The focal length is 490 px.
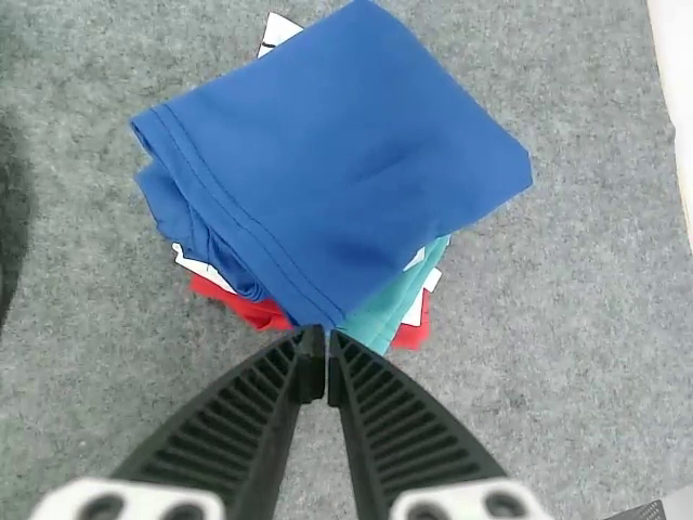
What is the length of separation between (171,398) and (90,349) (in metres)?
0.052

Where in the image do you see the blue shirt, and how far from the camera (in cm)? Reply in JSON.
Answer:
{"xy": [337, 184], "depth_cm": 24.6}

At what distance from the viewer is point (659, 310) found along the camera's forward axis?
1.332 feet

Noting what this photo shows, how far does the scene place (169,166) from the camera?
233 mm

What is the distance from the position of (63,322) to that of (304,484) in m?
0.170

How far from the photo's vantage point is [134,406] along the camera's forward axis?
27.9 centimetres

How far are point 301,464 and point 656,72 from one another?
1.422 ft

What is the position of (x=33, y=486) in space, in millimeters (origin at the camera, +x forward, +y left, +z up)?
(260, 174, -121)

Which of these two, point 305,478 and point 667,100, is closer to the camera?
point 305,478

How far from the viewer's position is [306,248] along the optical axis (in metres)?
0.228

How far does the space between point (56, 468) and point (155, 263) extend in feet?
0.399

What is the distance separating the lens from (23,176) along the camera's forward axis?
0.271 m

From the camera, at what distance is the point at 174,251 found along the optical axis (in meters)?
0.293

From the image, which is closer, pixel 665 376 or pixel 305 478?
pixel 305 478

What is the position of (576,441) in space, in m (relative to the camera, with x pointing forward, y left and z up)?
(0.369, -0.165, -0.136)

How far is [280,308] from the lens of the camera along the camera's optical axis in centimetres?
22.1

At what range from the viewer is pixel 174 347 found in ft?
0.945

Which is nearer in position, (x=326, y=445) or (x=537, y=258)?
(x=326, y=445)
